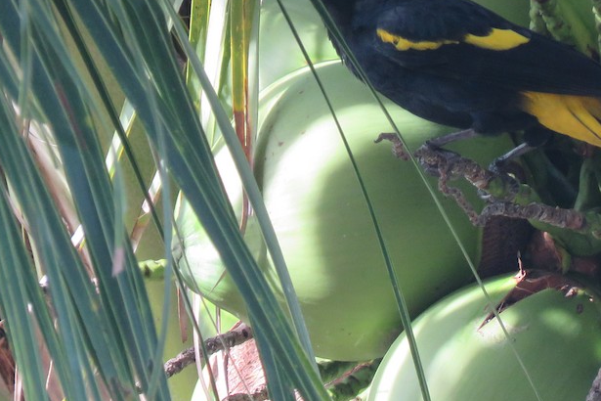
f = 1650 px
Question: How far off is the black bird at (479, 69) from the green coconut at (344, 214)?
Answer: 24.1 centimeters

Question: With the gripper opened to 20 centimeters, will the green coconut at (344, 214) fit between the fingers?
Answer: Yes

Question: Compute the depth of the black bird in camera coordinates.
Answer: 102.0 centimeters

